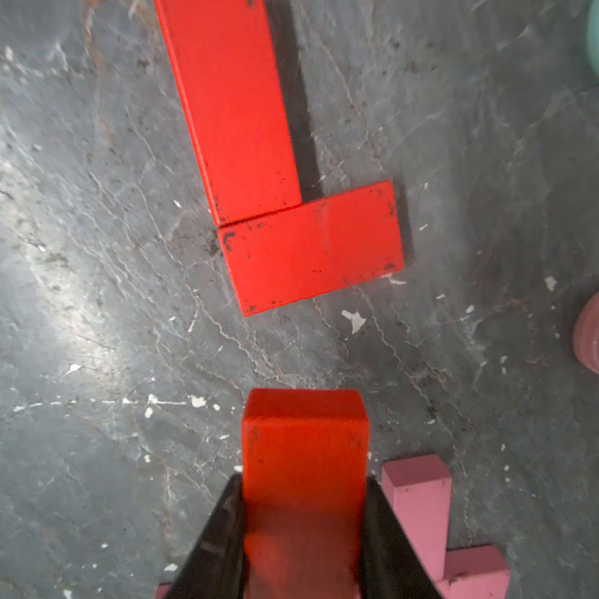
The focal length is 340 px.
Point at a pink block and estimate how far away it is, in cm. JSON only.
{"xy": [477, 570], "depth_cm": 17.9}
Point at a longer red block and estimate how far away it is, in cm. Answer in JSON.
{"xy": [214, 32], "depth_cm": 9.7}
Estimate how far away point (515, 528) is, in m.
0.193
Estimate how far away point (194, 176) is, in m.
0.119
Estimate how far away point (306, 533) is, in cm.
7.9
